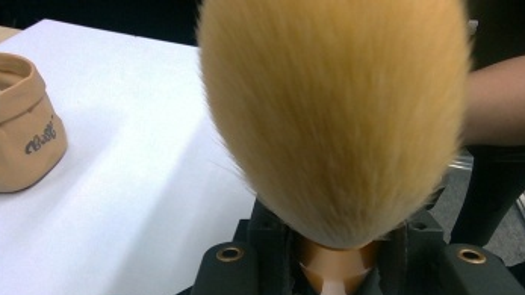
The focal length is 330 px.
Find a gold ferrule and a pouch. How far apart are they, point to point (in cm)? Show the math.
Gold ferrule: pixel (336, 268), depth ≈ 8.6 cm
Pouch: pixel (15, 129), depth ≈ 23.4 cm
Offset across the image ≈ 22.3 cm
Depth offset = 23.4 - 8.6 = 14.8 cm
Straight-line distance = sqrt(offset across the image^2 + depth offset^2) = sqrt(22.3^2 + 14.8^2) = 26.8 cm
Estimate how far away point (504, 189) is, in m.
0.429
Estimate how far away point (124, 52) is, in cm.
42.4
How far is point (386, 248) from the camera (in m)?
0.088
